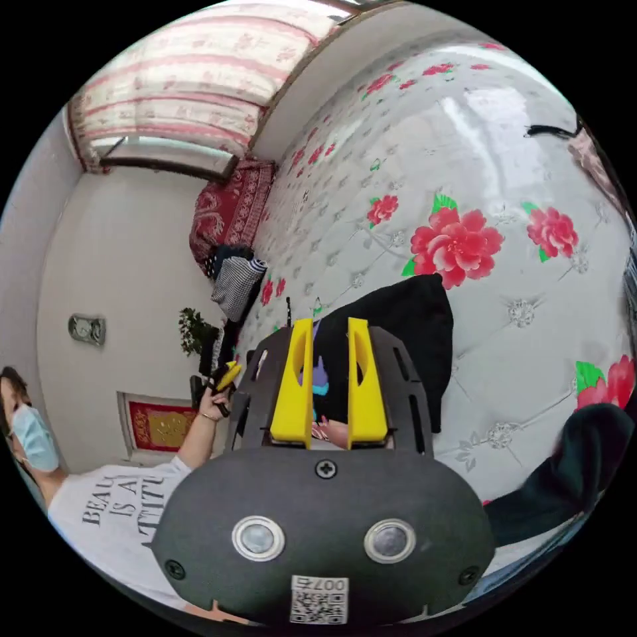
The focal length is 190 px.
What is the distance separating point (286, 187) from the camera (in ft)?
2.93

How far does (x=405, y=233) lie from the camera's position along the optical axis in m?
0.26

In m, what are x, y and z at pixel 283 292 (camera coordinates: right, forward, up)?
(-0.111, 0.605, 0.104)

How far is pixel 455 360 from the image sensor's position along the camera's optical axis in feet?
0.57

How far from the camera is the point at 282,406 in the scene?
0.224ft

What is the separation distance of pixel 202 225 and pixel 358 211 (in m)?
1.32

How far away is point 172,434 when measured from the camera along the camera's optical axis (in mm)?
1503

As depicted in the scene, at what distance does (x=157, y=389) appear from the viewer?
1360 millimetres

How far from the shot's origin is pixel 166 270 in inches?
51.25

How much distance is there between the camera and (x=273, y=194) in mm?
1154

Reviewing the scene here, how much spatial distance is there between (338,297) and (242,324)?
2.590ft

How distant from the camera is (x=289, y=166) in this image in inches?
38.56

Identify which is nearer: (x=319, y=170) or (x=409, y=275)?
(x=409, y=275)

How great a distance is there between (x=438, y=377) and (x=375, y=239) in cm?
25.3

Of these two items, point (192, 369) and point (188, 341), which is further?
point (192, 369)

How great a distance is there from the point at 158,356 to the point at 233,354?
1036 millimetres

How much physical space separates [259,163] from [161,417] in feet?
8.79

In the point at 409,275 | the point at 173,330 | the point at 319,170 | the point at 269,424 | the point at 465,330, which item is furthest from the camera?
the point at 173,330

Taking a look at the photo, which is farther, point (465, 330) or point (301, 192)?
point (301, 192)

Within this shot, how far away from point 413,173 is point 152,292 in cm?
193.5

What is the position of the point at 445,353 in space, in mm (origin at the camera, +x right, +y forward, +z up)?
(136, 168, -30)

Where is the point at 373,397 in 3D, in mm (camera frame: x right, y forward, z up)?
(23, 70, -29)

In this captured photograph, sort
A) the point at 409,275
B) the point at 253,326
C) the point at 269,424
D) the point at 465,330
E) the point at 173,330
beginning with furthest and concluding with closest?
the point at 173,330 > the point at 253,326 > the point at 409,275 > the point at 465,330 > the point at 269,424
